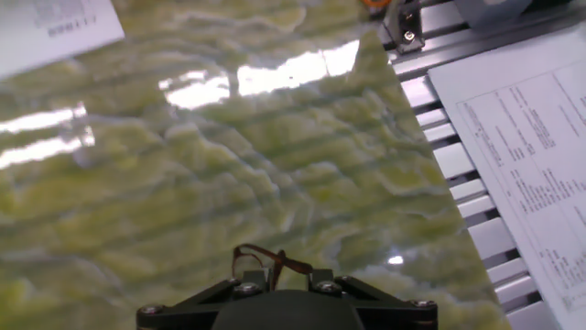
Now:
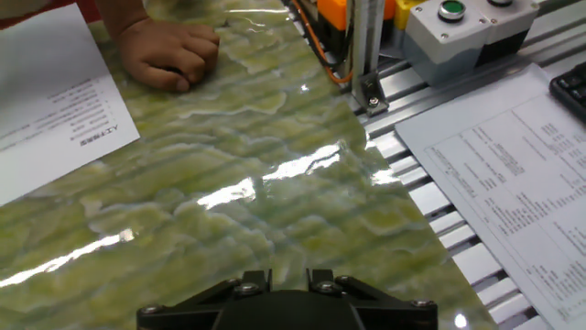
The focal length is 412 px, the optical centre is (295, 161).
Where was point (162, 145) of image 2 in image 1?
[152, 49]
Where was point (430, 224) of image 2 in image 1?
[451, 189]
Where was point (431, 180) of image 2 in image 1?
[459, 140]
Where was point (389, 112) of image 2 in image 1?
[422, 52]
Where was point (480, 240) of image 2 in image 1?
[498, 214]
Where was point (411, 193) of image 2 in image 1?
[435, 153]
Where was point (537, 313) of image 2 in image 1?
[540, 299]
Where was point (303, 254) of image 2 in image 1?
[310, 205]
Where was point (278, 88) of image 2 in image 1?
[298, 1]
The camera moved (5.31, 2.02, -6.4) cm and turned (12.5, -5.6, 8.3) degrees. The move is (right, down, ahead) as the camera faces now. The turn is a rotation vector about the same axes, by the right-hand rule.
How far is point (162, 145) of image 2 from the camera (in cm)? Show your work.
Match in image 1: (152, 49)
Lens distortion: small
With the camera's turn undone = (152, 49) rotated by (-12.5, 5.6, -8.3) degrees = (192, 161)
Disparity in x = 192 - 162 = 30 px
Pixels from centre = 192 - 295 = -103 px
Depth = (focal length * move right - pixels from centre * move ahead) / disparity = (412 * 5.31 - (-103) * (-6.4)) / 30 = (2187.72 - 659.2) / 30 = 1528.52 / 30 = 51.0 cm
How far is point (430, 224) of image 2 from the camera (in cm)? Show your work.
Match in image 1: (451, 189)
Lens distortion: small
With the camera's turn undone = (451, 189) rotated by (-12.5, 5.6, -8.3) degrees = (515, 257)
Disparity in x = 515 - 430 = 85 px
Pixels from centre = 515 - 295 = 220 px
Depth = (focal length * move right - pixels from centre * move ahead) / disparity = (412 * 5.31 - 220 * (-6.4)) / 85 = (2187.72 - (-1408)) / 85 = 3595.72 / 85 = 42.3 cm
